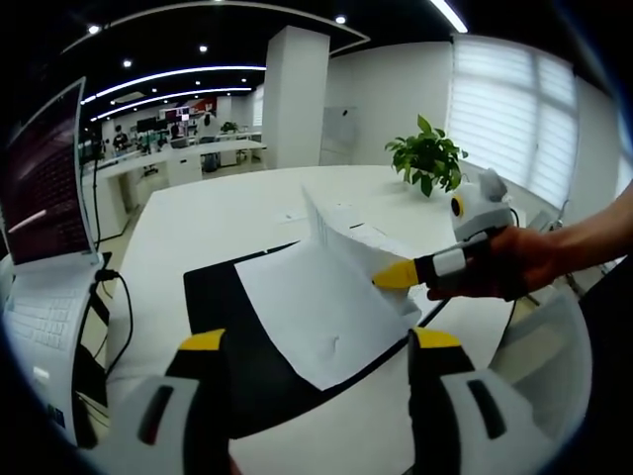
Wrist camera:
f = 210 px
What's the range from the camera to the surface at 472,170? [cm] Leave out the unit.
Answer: 185.2
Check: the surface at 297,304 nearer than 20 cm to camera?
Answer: No
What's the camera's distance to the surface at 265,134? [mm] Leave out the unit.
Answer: 2838
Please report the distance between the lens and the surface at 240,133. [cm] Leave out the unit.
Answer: 473.4
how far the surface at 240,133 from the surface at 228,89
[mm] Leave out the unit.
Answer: 2548
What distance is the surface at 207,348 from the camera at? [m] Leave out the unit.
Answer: 0.075
